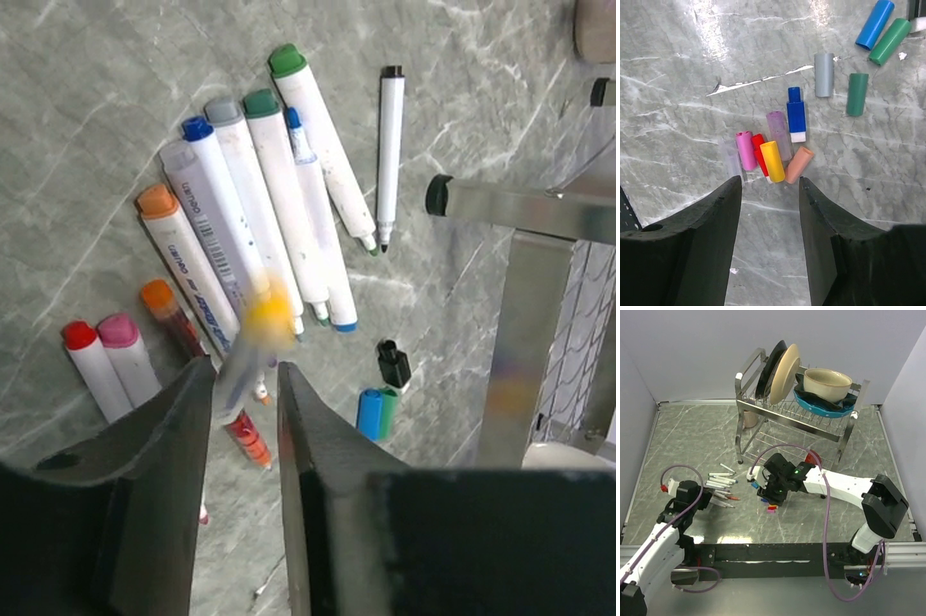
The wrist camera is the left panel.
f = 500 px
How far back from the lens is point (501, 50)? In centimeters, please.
About 30.6 centimeters from the camera.
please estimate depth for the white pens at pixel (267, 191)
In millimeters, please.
Around 186 millimeters.
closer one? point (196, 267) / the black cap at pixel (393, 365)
Point (196, 267) is the nearer one.
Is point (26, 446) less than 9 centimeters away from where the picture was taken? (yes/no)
No
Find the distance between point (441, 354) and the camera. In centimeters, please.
About 37.3 centimeters from the camera.
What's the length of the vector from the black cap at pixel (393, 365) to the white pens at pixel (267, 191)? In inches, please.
They're about 5.9 inches apart.
